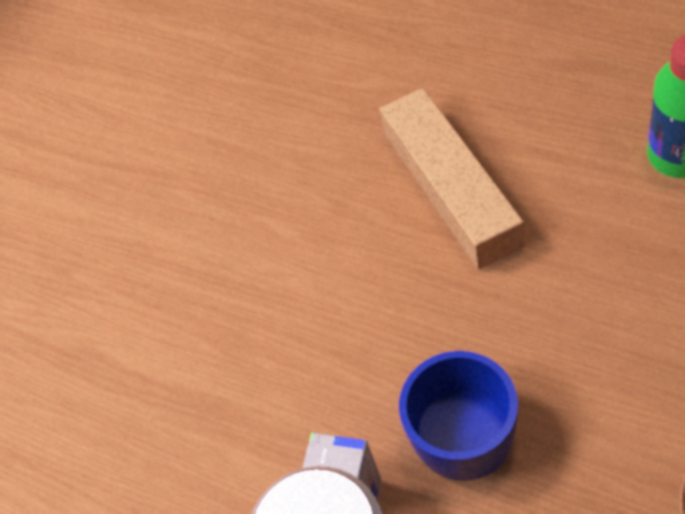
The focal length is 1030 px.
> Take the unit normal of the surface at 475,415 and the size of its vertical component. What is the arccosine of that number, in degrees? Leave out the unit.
0
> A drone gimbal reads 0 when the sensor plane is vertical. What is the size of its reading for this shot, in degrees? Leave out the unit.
55
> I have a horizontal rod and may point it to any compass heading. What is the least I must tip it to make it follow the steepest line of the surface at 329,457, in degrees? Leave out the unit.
0
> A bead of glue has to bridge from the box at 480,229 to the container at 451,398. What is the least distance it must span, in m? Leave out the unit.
0.08
